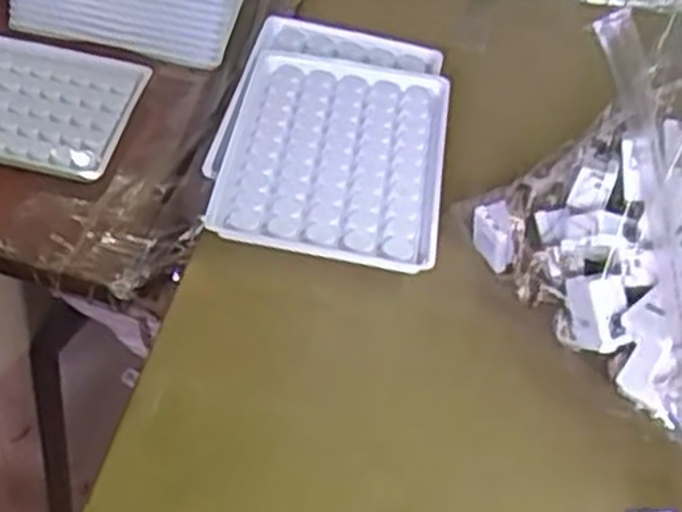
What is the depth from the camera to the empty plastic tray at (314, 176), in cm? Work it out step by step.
Edge pixels: (223, 153), (441, 188)
True span across the line of sight ≈ 9.9 cm
Span in the image = √((441 − 223)² + (188 − 153)²) = 221 px
Focal length ≈ 920 px
Depth = focal length × true span ÷ span in the image = 920 × 9.9 ÷ 221 = 41.2 cm
